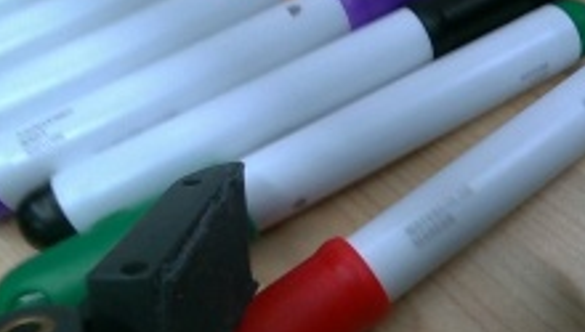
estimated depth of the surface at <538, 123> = 0.11 m
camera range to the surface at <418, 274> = 0.11 m
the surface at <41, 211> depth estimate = 0.12 m
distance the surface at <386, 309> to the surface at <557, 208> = 0.04 m
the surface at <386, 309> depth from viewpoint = 0.11 m
